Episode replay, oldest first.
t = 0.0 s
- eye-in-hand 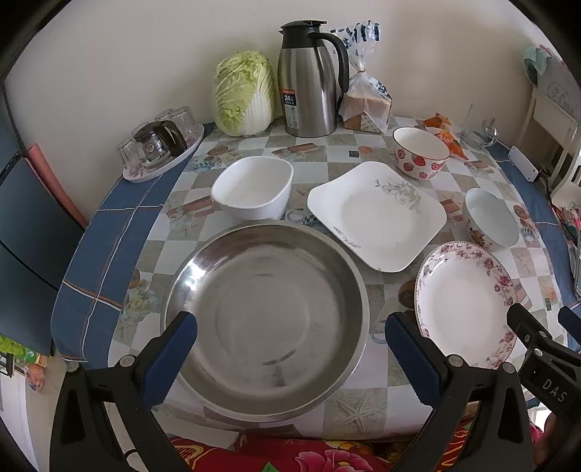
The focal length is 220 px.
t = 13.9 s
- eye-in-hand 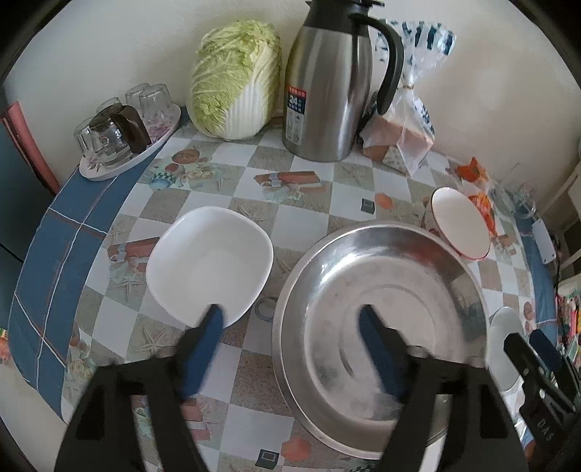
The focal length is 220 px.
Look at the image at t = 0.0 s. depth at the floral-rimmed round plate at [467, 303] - 8.5 inches
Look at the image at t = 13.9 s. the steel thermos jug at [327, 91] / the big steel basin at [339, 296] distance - 10.3 inches
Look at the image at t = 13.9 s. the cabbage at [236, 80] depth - 9.1 inches
